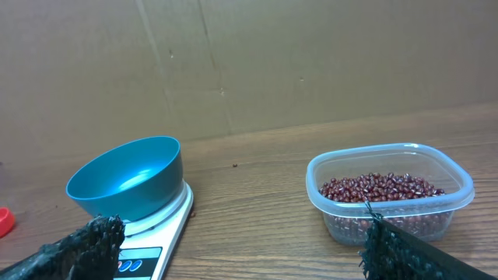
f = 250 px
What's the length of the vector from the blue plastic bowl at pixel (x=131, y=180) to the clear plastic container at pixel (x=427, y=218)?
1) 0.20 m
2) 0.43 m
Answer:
2) 0.43 m
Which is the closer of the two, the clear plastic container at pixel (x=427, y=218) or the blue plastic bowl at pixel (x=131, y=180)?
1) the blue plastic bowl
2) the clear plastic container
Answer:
2) the clear plastic container
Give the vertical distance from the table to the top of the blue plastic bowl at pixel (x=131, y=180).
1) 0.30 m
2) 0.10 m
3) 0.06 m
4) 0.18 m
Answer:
2) 0.10 m
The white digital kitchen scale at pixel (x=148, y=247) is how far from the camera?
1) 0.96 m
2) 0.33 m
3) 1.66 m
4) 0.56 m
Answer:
2) 0.33 m
